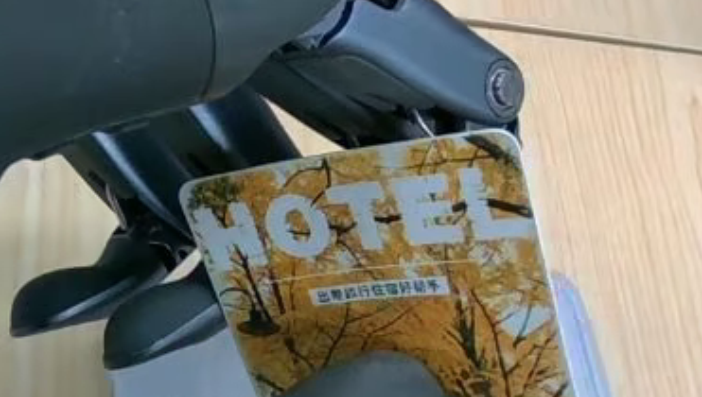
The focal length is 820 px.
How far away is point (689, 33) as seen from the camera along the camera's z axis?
0.327m

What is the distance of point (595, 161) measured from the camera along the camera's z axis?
282 mm

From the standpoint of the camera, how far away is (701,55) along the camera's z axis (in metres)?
0.324

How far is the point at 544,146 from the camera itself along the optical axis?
0.278 metres

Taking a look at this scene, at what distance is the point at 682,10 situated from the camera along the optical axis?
0.332 m

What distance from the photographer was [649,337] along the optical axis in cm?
25.6

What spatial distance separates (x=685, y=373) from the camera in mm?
255

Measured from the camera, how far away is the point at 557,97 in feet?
0.950

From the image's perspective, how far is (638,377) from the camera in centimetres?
24.8
